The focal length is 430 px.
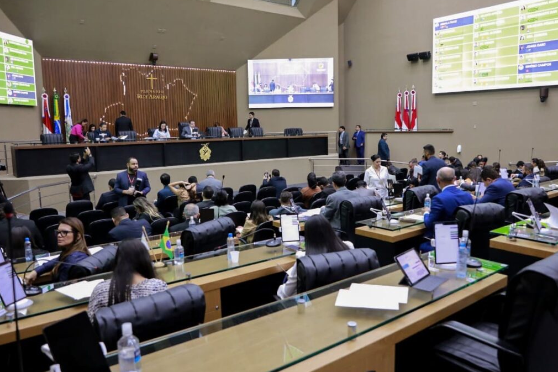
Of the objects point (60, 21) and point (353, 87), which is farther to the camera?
point (353, 87)

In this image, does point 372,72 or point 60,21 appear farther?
point 372,72

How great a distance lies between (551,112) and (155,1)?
10504 millimetres

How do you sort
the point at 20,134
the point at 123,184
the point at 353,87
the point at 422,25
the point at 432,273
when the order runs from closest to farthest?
the point at 432,273 < the point at 123,184 < the point at 20,134 < the point at 422,25 < the point at 353,87

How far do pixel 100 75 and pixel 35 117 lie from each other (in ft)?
8.69

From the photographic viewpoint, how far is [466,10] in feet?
38.0

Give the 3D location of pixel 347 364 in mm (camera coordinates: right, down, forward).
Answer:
(268, 694, 1655)

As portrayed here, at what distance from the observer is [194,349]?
1.72m

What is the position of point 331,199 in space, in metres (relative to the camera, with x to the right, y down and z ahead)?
(0.59, 0.15, 4.79)

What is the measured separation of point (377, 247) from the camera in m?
4.21

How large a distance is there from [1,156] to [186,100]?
5.97 meters

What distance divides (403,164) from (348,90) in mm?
3946

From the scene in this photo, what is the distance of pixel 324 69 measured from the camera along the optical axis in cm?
1472

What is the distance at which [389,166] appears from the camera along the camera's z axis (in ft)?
39.0

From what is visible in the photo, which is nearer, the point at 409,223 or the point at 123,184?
the point at 409,223

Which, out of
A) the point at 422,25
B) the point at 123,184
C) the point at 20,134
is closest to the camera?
the point at 123,184

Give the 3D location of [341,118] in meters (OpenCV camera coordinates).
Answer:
(2.38, -2.55, 15.98)

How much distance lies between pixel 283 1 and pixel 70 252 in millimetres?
12841

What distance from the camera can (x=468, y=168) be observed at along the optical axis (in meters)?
8.67

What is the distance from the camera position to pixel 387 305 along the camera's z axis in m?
2.00

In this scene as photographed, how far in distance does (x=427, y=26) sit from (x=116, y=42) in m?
9.17

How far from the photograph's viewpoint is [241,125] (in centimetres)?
1536

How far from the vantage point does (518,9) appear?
34.2ft
